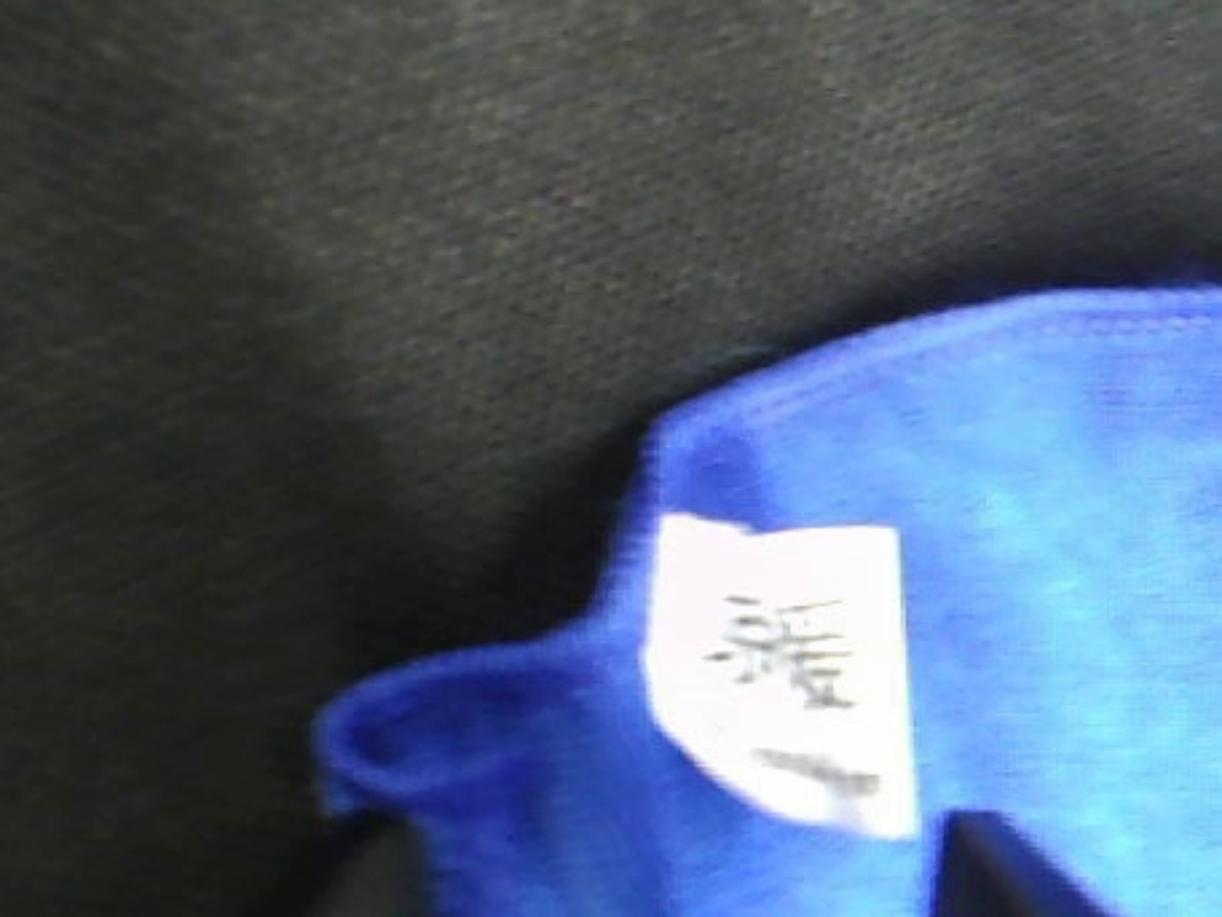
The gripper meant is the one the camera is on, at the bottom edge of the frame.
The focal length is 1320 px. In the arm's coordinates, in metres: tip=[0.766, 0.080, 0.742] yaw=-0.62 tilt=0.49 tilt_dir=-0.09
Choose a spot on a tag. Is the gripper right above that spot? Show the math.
Tag: at (789, 674)
Going straight down, the gripper lands at: (669, 908)
Offset right in the picture ≈ 0.013 m
Offset up in the picture ≈ 0.019 m
Picture right, in the arm's axes = (cos(yaw), sin(yaw)) = (cos(-0.62), sin(-0.62)) = (0.814, -0.581)
Picture up, in the arm's axes = (-sin(yaw), cos(yaw)) = (0.581, 0.814)
Move = offset right × picture right + offset up × picture up = 0.013 × (0.814, -0.581) + 0.019 × (0.581, 0.814) = (0.022, 0.008) m
Goal = tip + move = (0.766, 0.080) + (0.022, 0.008) = (0.788, 0.088) m
Distance to move = √(0.022² + 0.008²) = 0.023 m
Lined up (within 0.02 m)? 0.023 ≥ 0.02, so no
